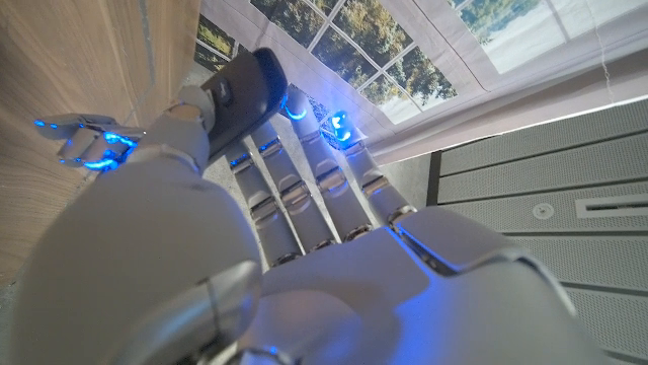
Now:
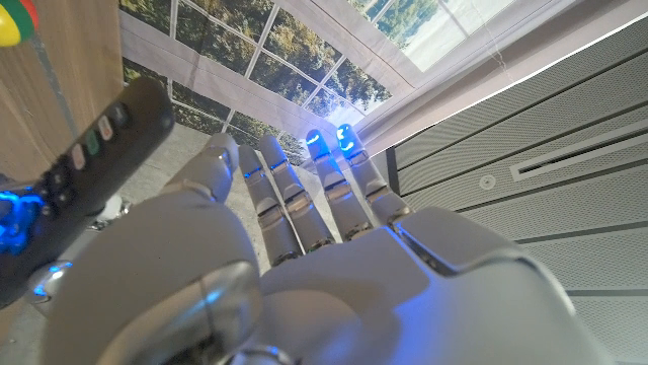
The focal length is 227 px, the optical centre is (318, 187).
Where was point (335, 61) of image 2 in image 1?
[404, 47]
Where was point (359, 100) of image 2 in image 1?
[419, 94]
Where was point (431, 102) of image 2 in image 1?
[501, 110]
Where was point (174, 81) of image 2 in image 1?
[240, 44]
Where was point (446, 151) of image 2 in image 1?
[500, 167]
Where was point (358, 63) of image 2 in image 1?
[428, 53]
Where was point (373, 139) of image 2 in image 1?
[422, 138]
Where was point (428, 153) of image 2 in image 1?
[479, 165]
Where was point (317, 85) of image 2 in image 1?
[378, 70]
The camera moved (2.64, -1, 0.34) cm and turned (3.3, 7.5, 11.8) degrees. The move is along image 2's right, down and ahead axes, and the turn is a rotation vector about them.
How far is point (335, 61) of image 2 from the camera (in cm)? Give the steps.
Match in image 1: (404, 47)
Lens distortion: small, but non-square pixels can throw off triangulation
Depth ≈ 62.3 cm
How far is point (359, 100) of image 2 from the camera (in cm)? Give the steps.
Match in image 1: (419, 94)
Lens distortion: small, but non-square pixels can throw off triangulation
Depth ≈ 73.9 cm
